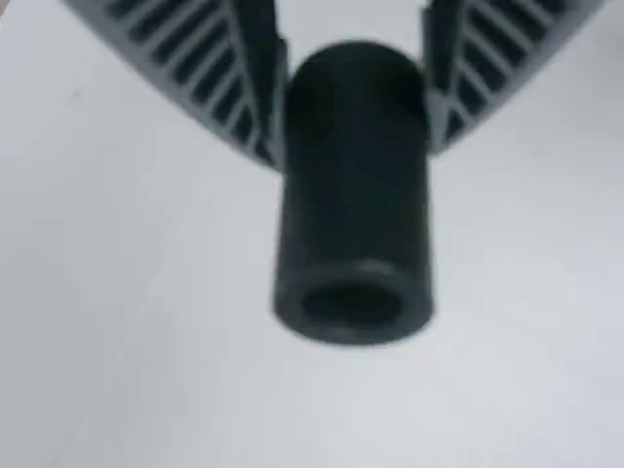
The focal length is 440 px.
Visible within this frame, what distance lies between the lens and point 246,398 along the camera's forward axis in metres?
0.291

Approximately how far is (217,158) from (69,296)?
0.421ft

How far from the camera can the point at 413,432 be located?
11.89 inches

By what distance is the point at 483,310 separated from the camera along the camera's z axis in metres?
0.310

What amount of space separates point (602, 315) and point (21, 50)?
0.432 m

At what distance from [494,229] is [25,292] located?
31.3cm

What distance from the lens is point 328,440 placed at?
0.296 metres

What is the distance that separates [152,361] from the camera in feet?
0.939

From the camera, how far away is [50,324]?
11.02 inches

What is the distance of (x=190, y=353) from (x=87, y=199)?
119mm

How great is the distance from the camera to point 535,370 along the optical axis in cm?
31.2

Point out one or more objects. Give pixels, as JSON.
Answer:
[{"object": "black sleeve", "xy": [353, 195]}]

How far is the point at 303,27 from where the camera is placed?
301mm

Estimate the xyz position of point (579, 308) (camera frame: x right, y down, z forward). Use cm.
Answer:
(19.5, 5.8, 31.7)

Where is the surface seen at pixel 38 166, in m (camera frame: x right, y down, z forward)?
(-0.169, -0.039, 0.281)
